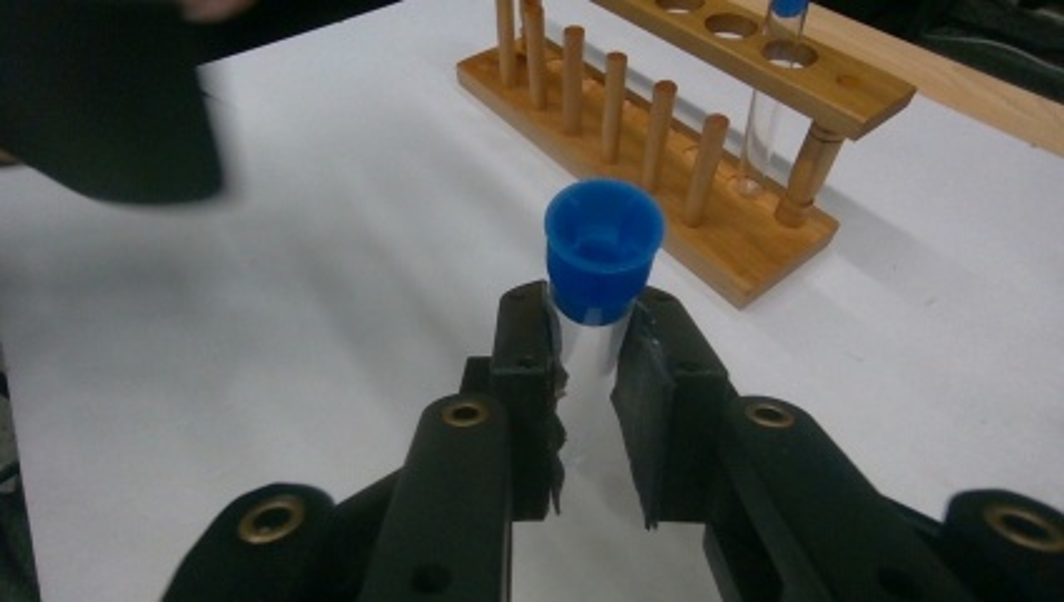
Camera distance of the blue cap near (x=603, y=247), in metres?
0.069
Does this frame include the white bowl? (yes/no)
no
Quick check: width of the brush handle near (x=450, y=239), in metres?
no brush handle in this image
